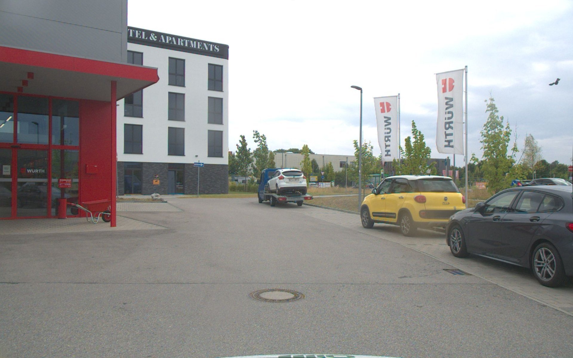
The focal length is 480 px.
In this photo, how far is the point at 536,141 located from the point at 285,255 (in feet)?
188

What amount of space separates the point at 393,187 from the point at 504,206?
5483 mm

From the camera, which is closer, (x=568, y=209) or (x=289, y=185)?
(x=568, y=209)

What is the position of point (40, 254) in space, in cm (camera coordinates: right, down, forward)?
(-465, 138, 893)

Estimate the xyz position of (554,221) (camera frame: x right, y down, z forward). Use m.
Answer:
(3.92, 0.65, 7.17)

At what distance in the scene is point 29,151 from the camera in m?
16.2

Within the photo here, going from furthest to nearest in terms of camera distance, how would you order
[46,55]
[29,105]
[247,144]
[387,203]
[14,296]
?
[247,144] > [29,105] > [387,203] > [46,55] > [14,296]

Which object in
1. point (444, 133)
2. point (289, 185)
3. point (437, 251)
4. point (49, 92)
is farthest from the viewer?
point (289, 185)

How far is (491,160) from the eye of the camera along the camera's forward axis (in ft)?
62.3

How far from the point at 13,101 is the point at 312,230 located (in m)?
10.6

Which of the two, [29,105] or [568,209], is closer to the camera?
[568,209]

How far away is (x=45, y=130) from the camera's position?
1604cm

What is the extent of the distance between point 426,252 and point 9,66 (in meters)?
11.0

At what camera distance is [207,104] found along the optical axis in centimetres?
4807

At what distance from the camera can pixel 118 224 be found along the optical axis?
14.7 metres

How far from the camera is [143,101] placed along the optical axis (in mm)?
44296

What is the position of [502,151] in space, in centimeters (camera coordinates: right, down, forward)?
(825, -92, 1881)

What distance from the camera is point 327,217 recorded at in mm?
20561

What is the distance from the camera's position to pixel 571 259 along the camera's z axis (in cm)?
676

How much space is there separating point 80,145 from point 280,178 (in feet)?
42.6

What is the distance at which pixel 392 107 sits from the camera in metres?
30.1

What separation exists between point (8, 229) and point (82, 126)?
5231mm

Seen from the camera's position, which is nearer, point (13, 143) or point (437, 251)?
point (437, 251)
